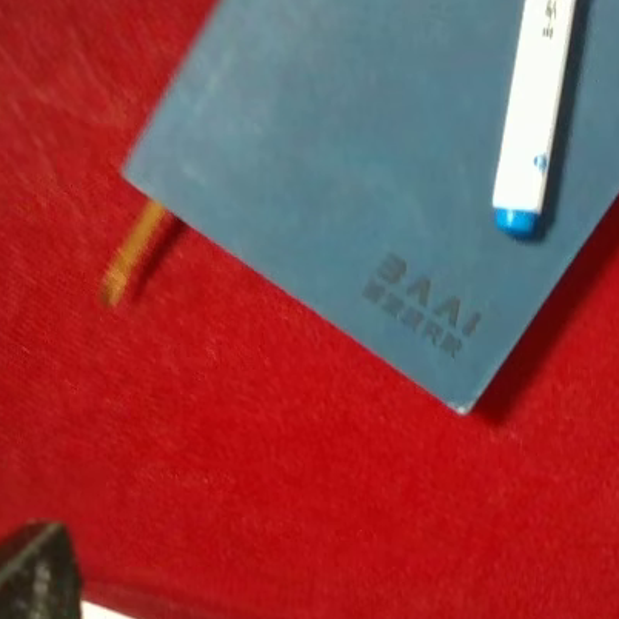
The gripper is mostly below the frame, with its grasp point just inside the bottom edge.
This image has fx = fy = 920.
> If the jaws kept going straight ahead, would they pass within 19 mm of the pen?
No
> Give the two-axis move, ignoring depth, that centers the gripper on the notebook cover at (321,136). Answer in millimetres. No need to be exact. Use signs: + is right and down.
(-31, -18)
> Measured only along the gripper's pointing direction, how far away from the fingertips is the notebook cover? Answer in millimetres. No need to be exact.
237
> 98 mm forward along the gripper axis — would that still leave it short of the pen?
Yes
